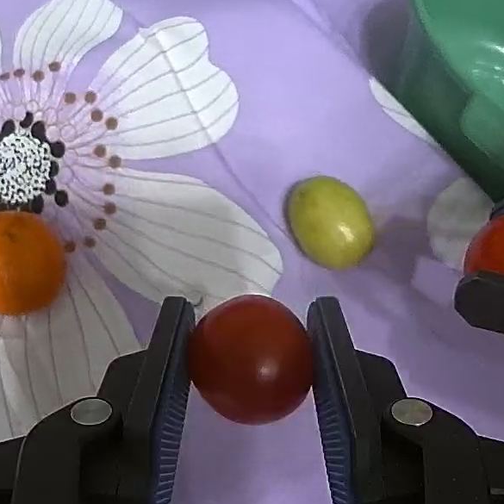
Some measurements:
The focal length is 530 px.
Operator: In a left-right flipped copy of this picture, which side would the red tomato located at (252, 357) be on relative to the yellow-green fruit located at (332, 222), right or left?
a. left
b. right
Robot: b
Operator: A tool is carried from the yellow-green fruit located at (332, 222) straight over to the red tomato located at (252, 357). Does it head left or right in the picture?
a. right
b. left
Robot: b
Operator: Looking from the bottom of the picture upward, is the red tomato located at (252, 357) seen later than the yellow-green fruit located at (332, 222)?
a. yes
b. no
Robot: b
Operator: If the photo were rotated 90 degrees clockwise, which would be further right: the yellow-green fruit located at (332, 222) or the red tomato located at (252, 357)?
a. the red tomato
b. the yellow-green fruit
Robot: b
